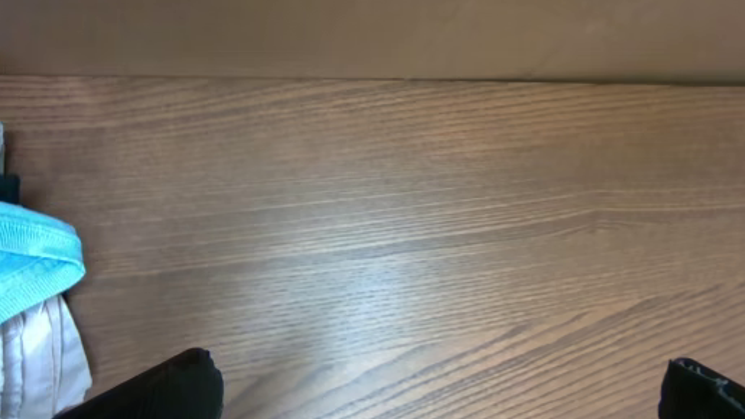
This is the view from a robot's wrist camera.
Euclidean distance, fingertips → the blue cloth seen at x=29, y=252? Use a full sentence.
Answer:
The distance from the fingertips to the blue cloth is 11.3 in.
